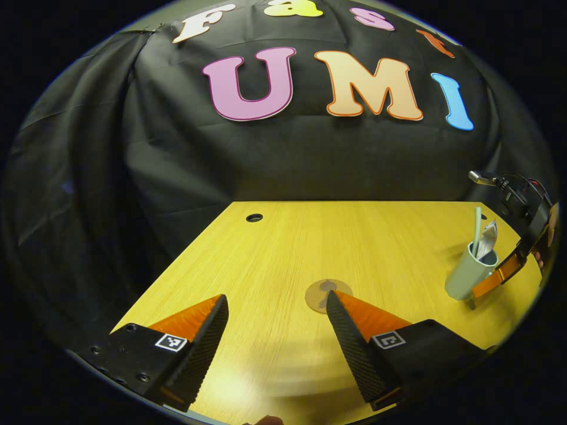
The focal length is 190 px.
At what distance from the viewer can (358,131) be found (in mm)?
519

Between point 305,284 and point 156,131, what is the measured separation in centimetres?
74.9

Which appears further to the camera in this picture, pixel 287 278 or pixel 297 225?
pixel 297 225

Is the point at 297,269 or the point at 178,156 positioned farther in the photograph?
the point at 178,156

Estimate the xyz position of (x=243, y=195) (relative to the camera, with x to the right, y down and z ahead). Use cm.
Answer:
(-15.0, -7.5, 69.7)

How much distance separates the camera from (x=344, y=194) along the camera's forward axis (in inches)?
25.37

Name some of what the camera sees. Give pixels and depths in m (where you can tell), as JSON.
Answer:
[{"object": "table", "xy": [372, 236], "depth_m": 0.427}, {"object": "cup", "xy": [465, 277]}, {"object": "round brown coaster", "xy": [322, 291], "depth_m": 0.293}]

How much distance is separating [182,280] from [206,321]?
1.009ft

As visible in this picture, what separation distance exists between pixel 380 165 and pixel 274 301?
56.2cm

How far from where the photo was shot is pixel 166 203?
0.657 m

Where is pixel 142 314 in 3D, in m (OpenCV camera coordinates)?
(-0.266, 0.217, 0.230)

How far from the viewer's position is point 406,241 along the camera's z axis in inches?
15.25

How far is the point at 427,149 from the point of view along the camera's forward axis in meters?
0.489

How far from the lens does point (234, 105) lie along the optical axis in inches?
19.95

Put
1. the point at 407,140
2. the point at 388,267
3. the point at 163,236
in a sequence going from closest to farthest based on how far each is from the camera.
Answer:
1. the point at 388,267
2. the point at 407,140
3. the point at 163,236

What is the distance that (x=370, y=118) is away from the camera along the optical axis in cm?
48.7

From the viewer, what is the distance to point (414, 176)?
54.7 centimetres

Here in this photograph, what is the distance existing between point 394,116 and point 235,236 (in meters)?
0.652
